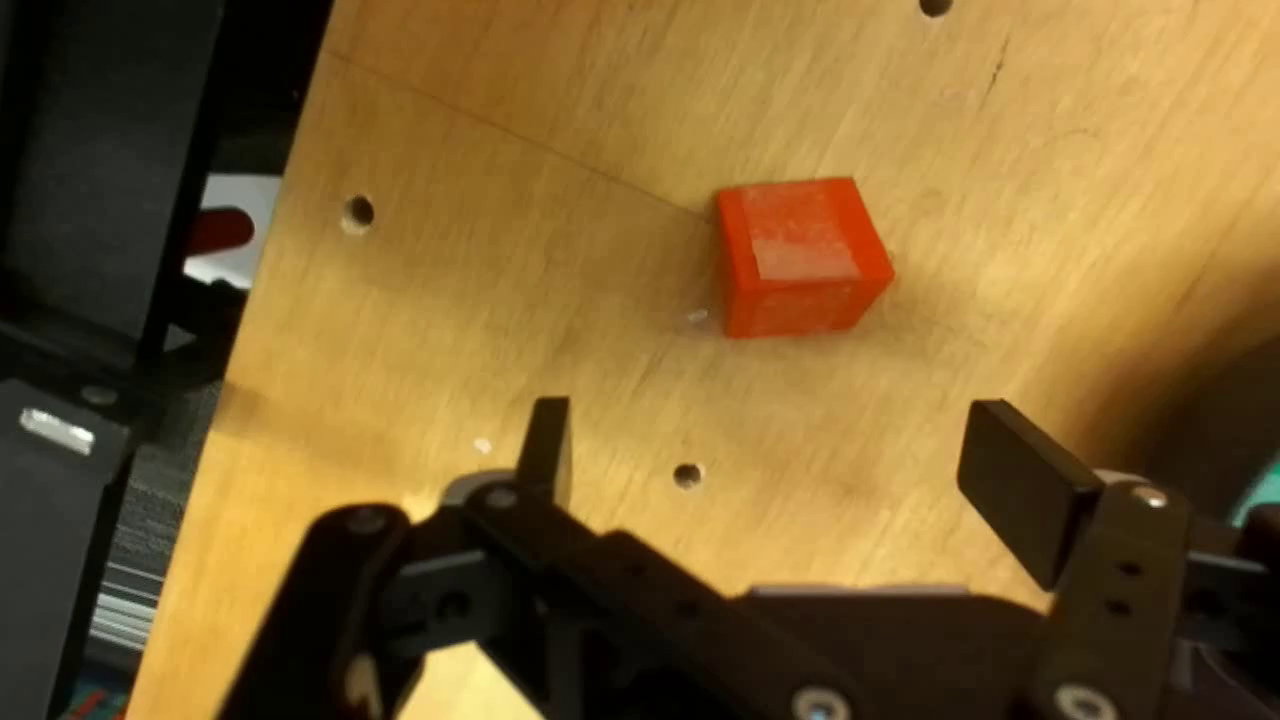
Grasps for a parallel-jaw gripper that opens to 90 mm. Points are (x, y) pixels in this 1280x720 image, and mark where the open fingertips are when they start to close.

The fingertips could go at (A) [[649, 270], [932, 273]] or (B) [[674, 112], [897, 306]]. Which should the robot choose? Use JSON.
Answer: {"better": "A", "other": "slips"}

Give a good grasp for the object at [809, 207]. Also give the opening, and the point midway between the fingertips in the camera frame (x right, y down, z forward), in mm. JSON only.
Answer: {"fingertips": [[686, 272], [900, 255]], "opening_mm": 61, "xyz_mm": [43, -29, 211]}

